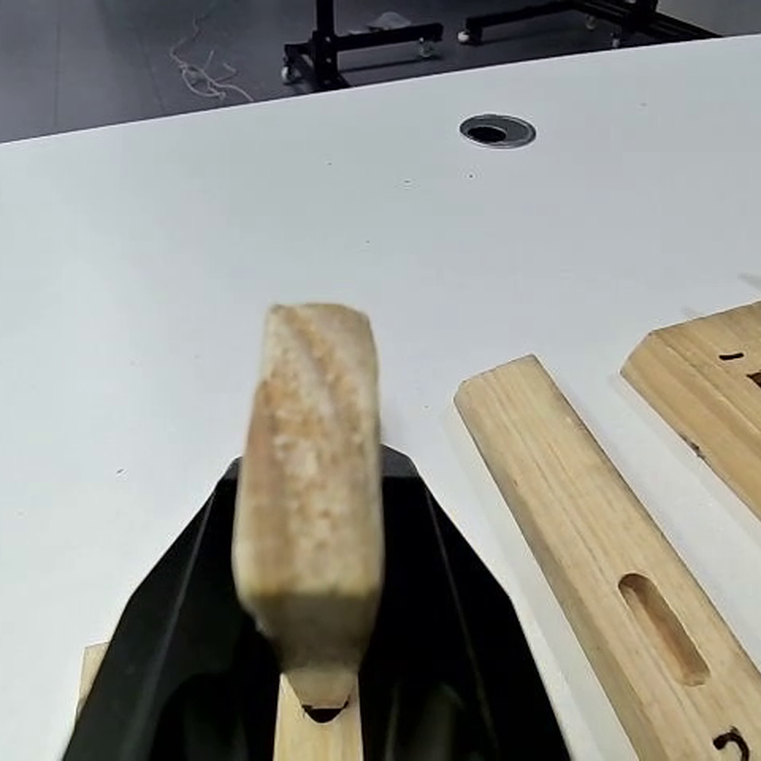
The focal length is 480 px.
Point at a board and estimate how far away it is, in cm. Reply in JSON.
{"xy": [688, 696], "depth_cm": 11.6}
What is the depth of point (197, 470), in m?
0.180
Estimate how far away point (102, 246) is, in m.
0.260
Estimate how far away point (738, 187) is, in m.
0.287
